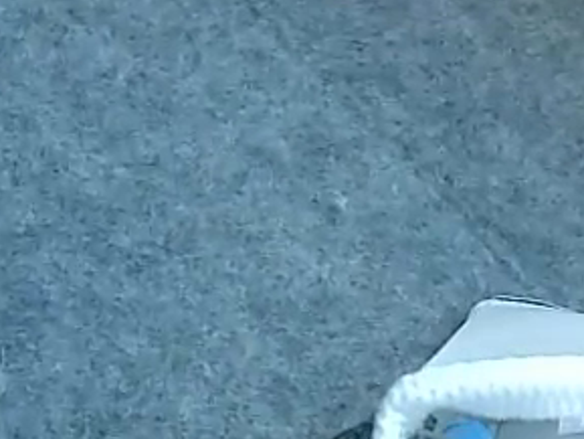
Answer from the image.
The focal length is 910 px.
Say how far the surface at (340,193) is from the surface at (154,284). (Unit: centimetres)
7.2
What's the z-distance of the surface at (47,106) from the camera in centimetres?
34.1
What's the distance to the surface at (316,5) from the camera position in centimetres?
35.8
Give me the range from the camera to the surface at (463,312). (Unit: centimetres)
31.5
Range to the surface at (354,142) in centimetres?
33.8
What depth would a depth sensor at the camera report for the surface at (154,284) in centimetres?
31.9
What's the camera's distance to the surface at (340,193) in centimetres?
33.1
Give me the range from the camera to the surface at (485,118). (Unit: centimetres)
34.2
